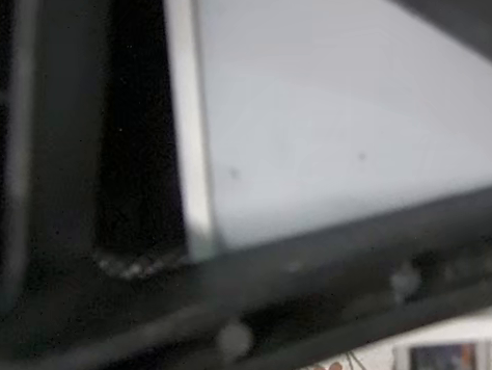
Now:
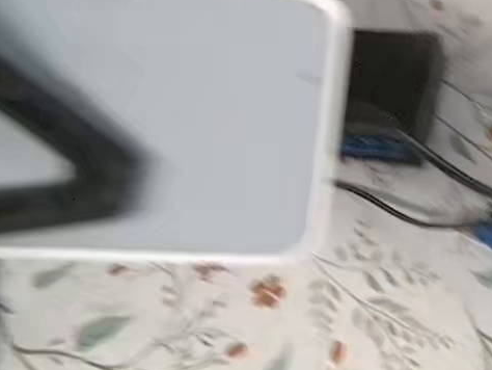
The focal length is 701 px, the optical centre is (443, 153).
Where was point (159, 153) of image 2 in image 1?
moved
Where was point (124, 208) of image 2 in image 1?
moved
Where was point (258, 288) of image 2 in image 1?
hidden
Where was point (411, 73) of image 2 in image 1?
out of view
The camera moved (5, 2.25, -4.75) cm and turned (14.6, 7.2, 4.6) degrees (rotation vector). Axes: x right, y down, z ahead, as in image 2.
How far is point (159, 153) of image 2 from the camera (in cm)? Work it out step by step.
In image 1: it moved, so can't triangulate
Depth ≈ 17.1 cm
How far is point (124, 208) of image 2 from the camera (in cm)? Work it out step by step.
In image 1: it moved, so can't triangulate
Depth ≈ 16.5 cm
